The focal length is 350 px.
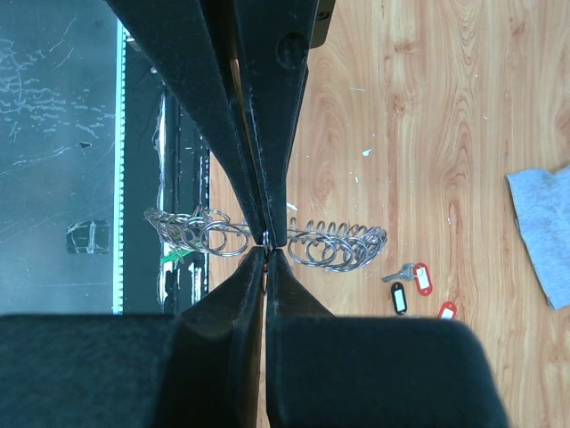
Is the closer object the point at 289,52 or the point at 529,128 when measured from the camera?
the point at 289,52

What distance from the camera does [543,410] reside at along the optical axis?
1.703 ft

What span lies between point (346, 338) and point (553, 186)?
60.9 centimetres

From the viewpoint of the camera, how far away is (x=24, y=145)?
0.472 meters

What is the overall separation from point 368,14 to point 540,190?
0.362 m

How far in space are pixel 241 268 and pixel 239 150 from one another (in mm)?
40

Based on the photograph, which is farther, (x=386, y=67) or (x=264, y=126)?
(x=386, y=67)

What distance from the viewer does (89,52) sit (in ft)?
1.574

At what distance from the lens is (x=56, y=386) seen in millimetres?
30

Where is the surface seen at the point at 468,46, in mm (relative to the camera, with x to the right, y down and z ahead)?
(282, -249, 518)

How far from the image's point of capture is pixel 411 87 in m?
0.511

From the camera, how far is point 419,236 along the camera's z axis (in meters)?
0.510

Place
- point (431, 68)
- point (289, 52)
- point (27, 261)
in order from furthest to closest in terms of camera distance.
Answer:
point (431, 68) > point (27, 261) > point (289, 52)

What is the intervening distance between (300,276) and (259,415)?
41.7 cm

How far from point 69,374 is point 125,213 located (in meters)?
0.494

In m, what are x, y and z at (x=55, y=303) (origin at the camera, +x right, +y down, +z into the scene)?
(-0.313, 0.127, 0.474)

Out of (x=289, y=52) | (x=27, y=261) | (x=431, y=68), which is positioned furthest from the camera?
(x=431, y=68)

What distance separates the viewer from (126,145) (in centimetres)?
48.1

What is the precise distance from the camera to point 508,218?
0.518m

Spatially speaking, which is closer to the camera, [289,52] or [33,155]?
[289,52]

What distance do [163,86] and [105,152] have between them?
4.79 inches

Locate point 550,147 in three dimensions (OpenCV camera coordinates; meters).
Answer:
(0.411, -0.098, 0.524)

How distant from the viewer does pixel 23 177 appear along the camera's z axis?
47.2cm
